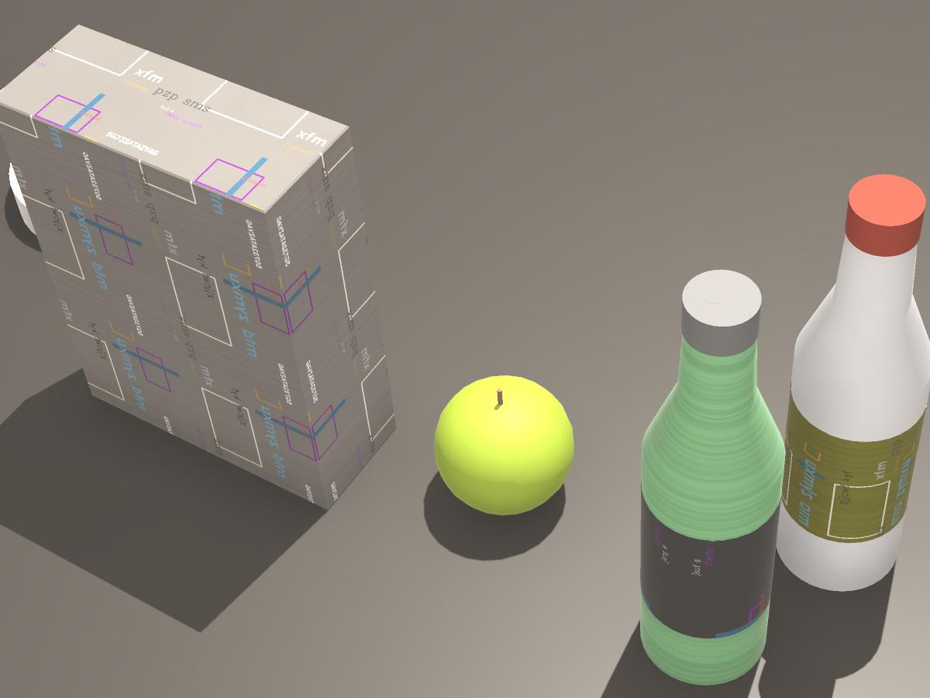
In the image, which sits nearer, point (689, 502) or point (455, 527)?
point (689, 502)

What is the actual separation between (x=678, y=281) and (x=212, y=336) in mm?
287

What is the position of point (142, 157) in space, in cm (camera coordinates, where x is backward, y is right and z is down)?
(-77.6, -14.2, -8.4)

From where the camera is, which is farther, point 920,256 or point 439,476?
point 920,256

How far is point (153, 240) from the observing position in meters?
0.815

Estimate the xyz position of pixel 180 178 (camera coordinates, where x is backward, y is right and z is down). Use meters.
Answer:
(-0.766, -0.124, -0.074)

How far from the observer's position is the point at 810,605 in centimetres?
84.5

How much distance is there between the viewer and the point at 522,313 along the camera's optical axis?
98.7 cm

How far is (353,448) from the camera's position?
35.52 inches

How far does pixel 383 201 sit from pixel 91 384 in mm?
213

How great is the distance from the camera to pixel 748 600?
776mm

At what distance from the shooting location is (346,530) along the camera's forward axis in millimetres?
895

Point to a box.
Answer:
[206,257]

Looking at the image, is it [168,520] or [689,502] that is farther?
[168,520]

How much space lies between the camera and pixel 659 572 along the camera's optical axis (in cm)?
77.1

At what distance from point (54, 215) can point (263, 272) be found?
5.30 inches

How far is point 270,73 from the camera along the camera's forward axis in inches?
45.14

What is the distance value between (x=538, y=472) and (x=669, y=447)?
14.7cm
